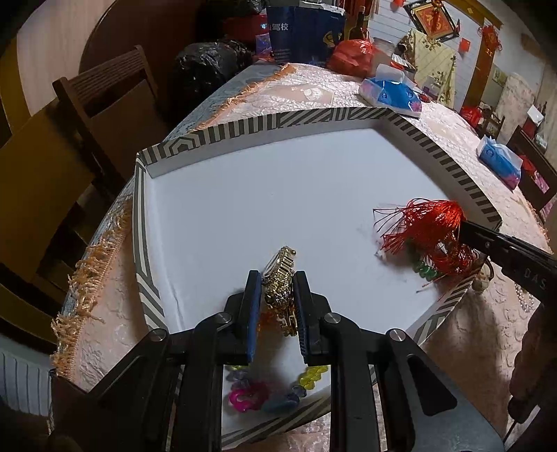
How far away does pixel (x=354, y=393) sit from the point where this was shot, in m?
About 0.044 meters.
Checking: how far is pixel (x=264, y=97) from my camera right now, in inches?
About 13.5 inches.
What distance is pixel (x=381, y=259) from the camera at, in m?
About 0.150 meters.
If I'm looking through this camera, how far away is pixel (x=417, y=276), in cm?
About 14.1 centimeters.
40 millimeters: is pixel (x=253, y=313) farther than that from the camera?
Yes.
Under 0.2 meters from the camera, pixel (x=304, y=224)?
Yes.
